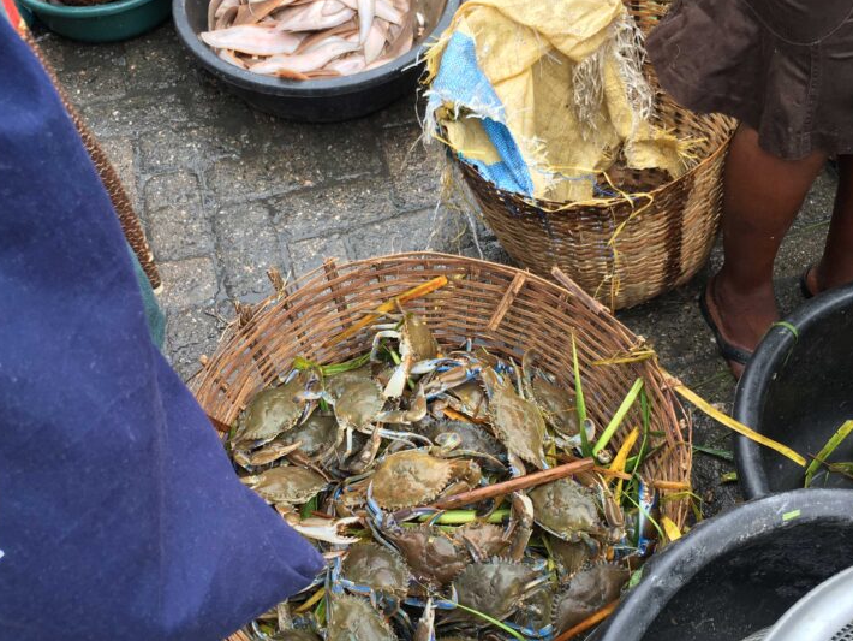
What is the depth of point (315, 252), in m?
2.973
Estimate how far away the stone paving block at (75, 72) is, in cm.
354.3
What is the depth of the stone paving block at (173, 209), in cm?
308.4
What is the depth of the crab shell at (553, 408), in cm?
219.7
